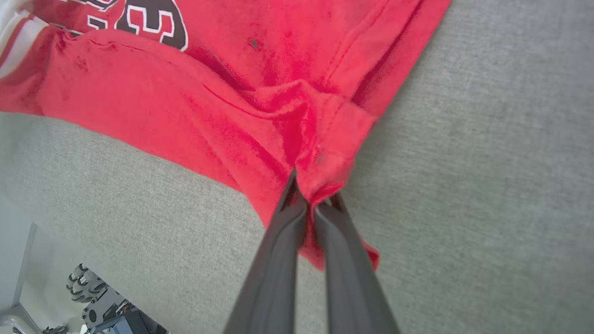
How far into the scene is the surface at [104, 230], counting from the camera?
Maybe 20.5cm.

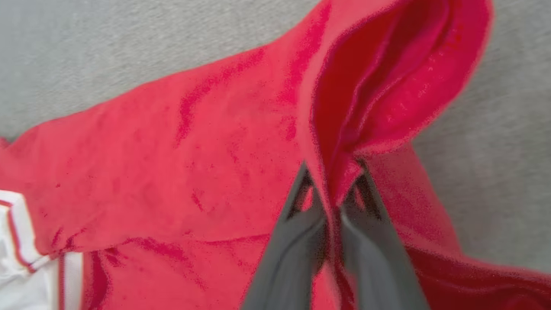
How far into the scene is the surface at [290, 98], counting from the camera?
Maybe 18.2cm.

